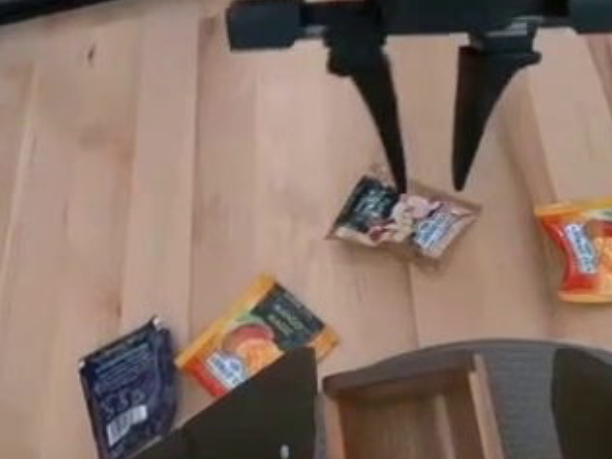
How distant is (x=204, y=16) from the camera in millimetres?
507

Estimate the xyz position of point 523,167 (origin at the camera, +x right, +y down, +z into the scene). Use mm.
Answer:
(134, -38, 374)

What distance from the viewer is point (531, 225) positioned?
14.03 inches

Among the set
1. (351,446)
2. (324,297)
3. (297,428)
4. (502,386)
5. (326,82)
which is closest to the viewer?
(297,428)

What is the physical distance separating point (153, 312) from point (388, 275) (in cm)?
14.9

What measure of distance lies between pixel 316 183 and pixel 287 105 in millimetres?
69

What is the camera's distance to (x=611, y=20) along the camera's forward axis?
26.2 cm

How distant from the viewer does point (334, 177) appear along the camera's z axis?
40.9 centimetres

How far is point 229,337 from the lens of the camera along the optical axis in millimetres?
377

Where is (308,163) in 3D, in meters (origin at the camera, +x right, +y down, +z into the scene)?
(0.003, -0.043, 0.419)

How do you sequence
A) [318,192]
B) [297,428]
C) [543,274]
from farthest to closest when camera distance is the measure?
[318,192] → [543,274] → [297,428]

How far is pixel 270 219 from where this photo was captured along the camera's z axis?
40.9 centimetres

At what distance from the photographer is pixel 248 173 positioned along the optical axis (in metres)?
0.43

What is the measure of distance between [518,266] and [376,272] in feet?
0.27

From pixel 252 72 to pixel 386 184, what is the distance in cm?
14.3

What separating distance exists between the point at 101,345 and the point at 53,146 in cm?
17.0

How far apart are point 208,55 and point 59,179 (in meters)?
0.14

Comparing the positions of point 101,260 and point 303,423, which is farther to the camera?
point 101,260

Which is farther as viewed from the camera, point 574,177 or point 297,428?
point 574,177

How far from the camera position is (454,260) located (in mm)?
361

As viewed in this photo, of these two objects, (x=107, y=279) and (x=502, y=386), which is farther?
(x=107, y=279)

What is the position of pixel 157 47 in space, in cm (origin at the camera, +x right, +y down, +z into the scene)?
(-11.1, -13.9, 50.6)

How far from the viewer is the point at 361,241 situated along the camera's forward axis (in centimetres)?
38.3
